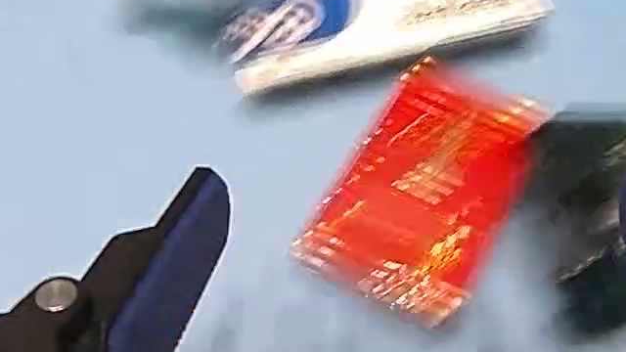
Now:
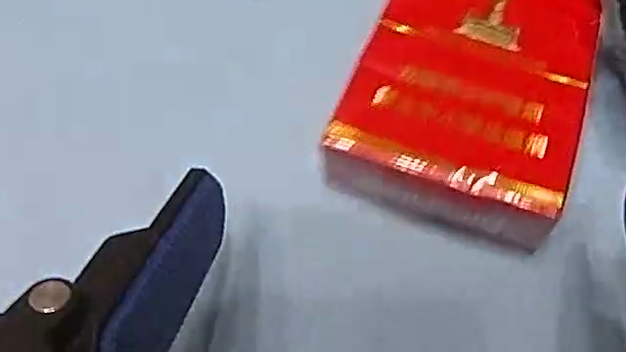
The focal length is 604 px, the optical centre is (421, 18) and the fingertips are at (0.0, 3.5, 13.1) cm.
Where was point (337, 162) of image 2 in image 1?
[304, 262]
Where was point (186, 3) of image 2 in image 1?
[210, 123]
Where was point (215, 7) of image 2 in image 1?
[236, 126]
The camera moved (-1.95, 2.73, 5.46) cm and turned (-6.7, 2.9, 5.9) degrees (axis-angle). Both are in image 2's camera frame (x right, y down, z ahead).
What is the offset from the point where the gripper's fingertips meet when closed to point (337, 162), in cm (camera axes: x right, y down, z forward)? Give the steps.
Match in image 1: (304, 262)
Lens distortion: too large to triangulate
Depth ~ 13.4 cm
Right of the camera = (x - centre x) * depth / focal length = (337 - 421) * 13.4 / 604 = -1.9 cm
Down from the camera = (y - centre y) * depth / focal length = (162 - 18) * 13.4 / 604 = 3.2 cm
From the fingertips = (right, down, depth) - fingertips = (-1.9, 3.2, 13.4) - (0.0, 3.5, 13.1) = (-1.9, -0.3, 0.3) cm
Between the fingers? yes
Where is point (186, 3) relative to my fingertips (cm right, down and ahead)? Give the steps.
Match in image 1: (210, 123)
Lens distortion: too large to triangulate
Depth ~ 17.5 cm
Right of the camera ~ -7.2 cm
Down from the camera ~ -0.5 cm
From the fingertips = (right, down, depth) - fingertips = (-7.2, -0.5, 17.5) - (0.0, 3.5, 13.1) = (-7.2, -4.0, 4.4) cm
Between the fingers? no
